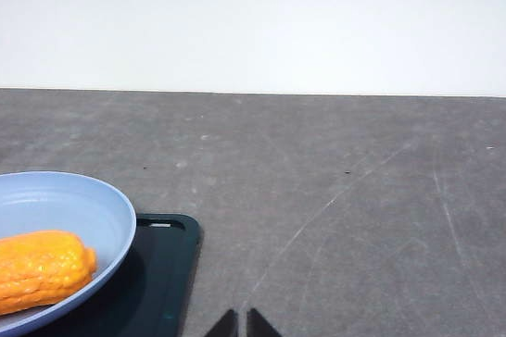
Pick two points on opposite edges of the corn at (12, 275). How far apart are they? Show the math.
Physical size ≈ 4.7 cm
Opposite edges: (4, 238), (20, 310)
Size in the image = sqrt((20 - 4)^2 + (310 - 238)^2) = 74 px
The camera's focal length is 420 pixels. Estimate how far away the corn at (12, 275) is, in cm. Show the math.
Depth = focal length * physical size / size in the image = 420 * 4.7 / 74 = 26.7 cm
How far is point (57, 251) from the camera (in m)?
0.26
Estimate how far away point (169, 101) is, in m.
0.67
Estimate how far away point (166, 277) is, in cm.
30.9
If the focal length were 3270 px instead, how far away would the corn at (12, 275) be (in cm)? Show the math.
Depth = focal length * physical size / size in the image = 3270 * 4.7 / 74 = 207.7 cm
